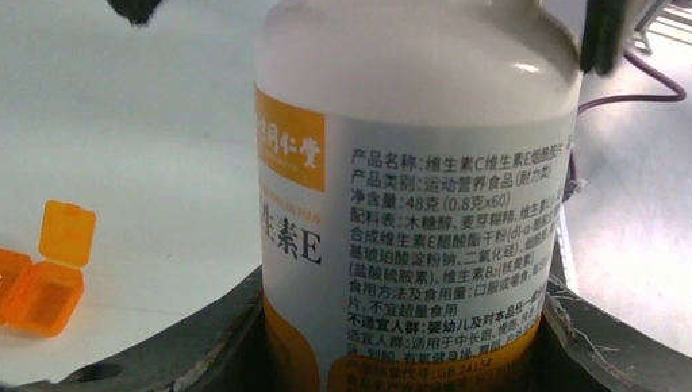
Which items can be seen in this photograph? The photograph shows a white bottle with an orange and white label, an open orange plastic container, dark gripper fingers and a cable.
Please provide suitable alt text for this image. A white supplement bottle with Chinese text on its label is positioned between dark gripper fingers above a pale surface.
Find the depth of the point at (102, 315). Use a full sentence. The distance between the lens and the point at (102, 315) is 375mm.
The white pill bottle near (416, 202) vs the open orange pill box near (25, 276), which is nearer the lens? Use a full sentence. Between the white pill bottle near (416, 202) and the open orange pill box near (25, 276), the one closer to the camera is the white pill bottle.
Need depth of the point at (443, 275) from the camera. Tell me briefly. From the lens, the point at (443, 275) is about 78mm away.
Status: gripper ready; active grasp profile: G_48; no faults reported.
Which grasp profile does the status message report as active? The active grasp profile is G_48.
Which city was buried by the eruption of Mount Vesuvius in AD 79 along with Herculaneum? Pompeii
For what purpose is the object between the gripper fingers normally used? It is normally used to store dietary supplements, such as vitamin tablets.
